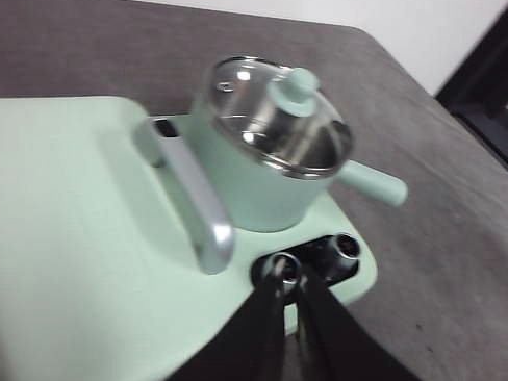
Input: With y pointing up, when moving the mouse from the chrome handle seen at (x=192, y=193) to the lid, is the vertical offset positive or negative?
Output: Positive
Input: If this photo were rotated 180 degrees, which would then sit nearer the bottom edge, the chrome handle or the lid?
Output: The lid
